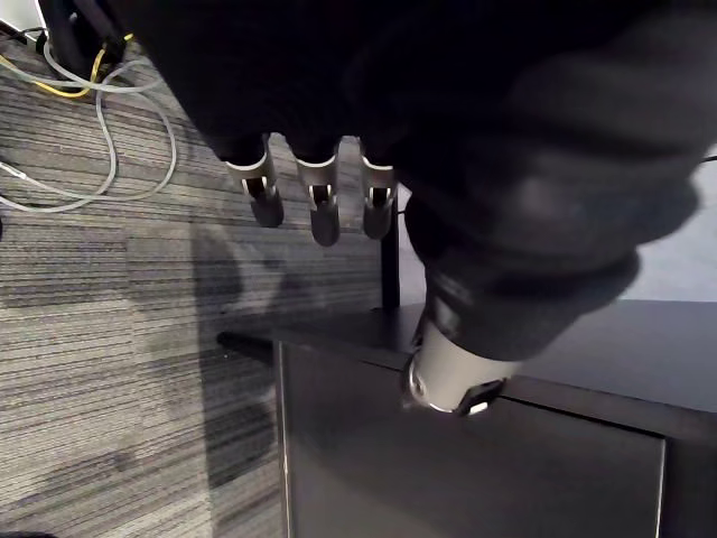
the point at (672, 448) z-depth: 16 cm.
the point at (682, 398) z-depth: 16 cm.
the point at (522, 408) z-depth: 20 cm.
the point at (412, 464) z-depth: 27 cm.
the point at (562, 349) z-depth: 25 cm.
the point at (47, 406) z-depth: 41 cm.
